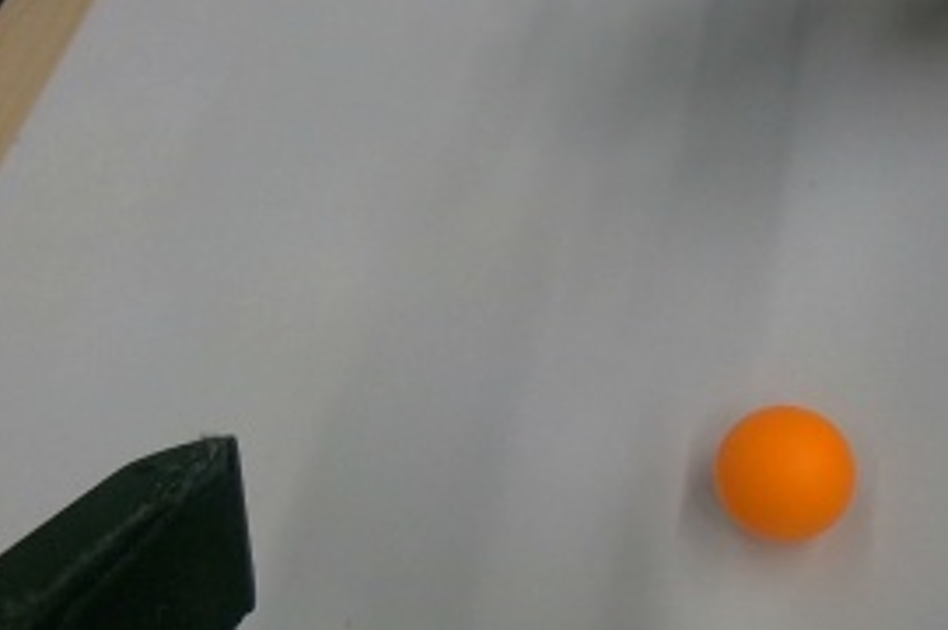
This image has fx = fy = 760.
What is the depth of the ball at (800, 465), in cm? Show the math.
Real size ≈ 4.0 cm
Endpoints: (726, 510), (846, 438)
Apparent size = sqrt((846 - 726)^2 + (510 - 438)^2) = 140 px
Depth = focal length * real size / apparent size = 760 * 4.0 / 140 = 21.7 cm
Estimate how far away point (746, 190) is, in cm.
29.3
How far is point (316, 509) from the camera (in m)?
0.271
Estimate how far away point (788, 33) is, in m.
0.319
